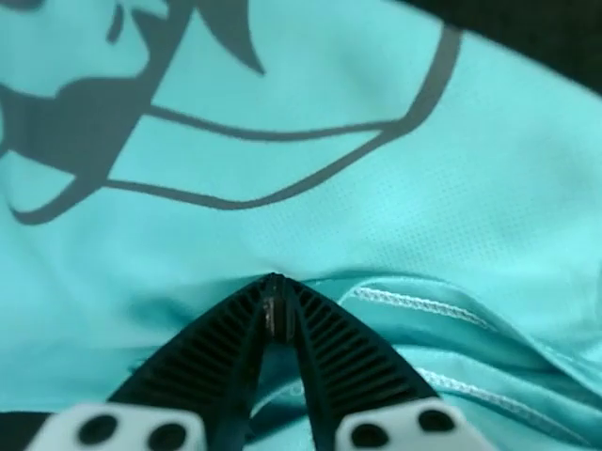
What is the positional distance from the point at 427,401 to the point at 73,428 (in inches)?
2.49

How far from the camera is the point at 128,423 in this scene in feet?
0.239

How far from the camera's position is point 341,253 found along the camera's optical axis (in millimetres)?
126

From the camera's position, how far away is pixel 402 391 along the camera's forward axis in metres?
0.086

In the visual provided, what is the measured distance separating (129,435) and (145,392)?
0.015 m

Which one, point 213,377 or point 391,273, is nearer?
point 213,377

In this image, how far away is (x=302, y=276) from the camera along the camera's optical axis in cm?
13.0

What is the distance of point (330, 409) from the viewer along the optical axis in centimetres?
8.3

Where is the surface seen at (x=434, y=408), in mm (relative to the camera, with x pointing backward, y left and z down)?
(-79, -23, 34)

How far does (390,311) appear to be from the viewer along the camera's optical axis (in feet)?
0.436

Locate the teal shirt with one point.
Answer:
[310,179]

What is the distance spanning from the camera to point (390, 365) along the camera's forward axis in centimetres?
9.1

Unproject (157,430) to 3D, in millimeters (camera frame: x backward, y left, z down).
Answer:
(-72, 26, 35)

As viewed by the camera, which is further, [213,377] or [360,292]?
[360,292]

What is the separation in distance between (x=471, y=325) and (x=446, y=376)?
0.063 ft

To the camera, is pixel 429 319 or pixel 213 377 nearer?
pixel 213 377

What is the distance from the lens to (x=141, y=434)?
0.234 ft
